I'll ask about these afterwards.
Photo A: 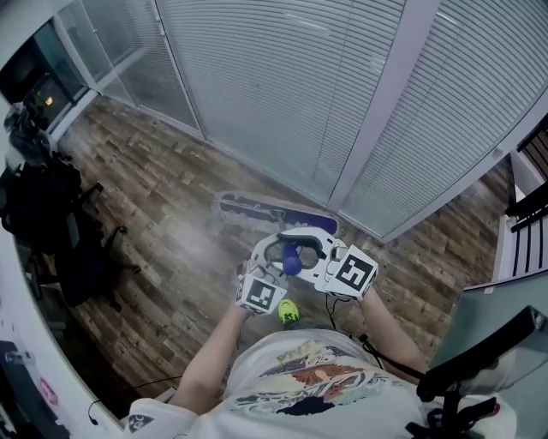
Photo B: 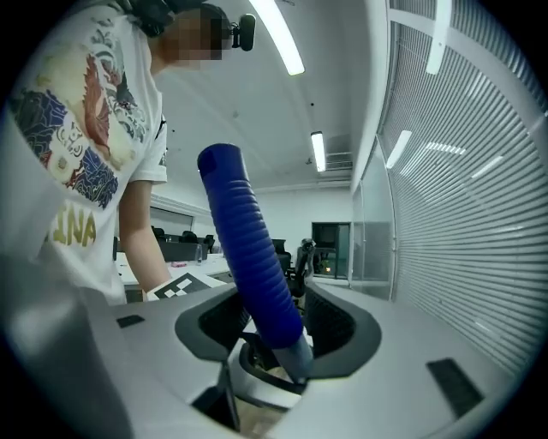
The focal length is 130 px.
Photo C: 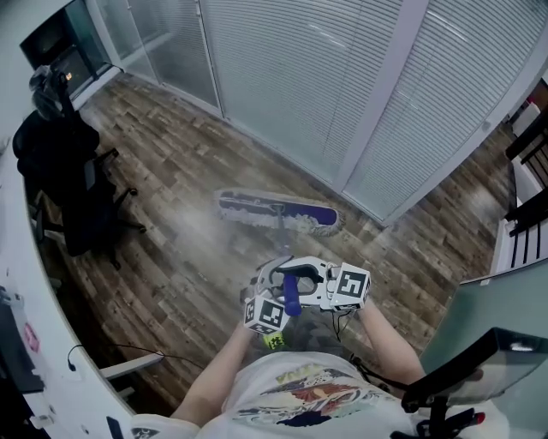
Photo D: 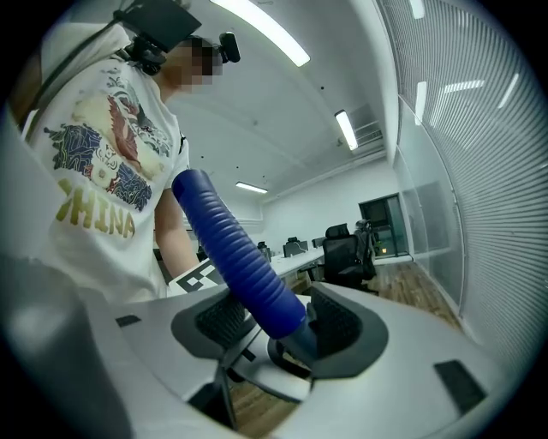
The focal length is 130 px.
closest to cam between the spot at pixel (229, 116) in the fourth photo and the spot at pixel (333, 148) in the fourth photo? spot at pixel (229, 116) in the fourth photo
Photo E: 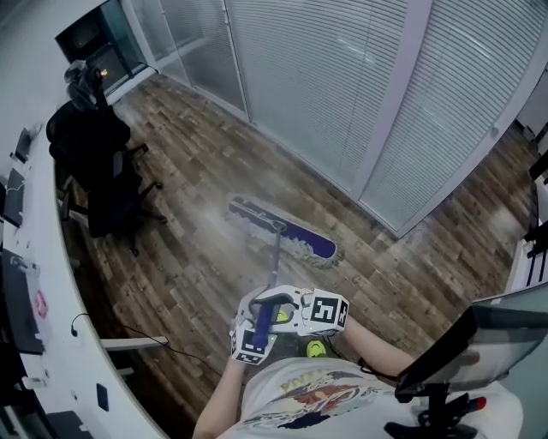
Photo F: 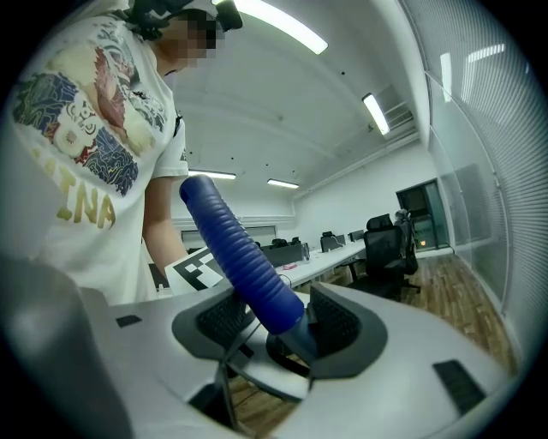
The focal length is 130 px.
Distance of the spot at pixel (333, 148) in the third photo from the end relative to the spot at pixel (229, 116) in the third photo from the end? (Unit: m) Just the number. 2.98
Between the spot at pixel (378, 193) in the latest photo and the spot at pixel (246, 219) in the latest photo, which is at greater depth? spot at pixel (246, 219) in the latest photo
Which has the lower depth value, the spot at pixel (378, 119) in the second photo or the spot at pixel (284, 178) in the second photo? spot at pixel (378, 119) in the second photo
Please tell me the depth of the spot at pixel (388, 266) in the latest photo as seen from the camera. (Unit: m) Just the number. 0.87
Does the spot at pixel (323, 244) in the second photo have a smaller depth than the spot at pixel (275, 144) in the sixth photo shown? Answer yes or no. No
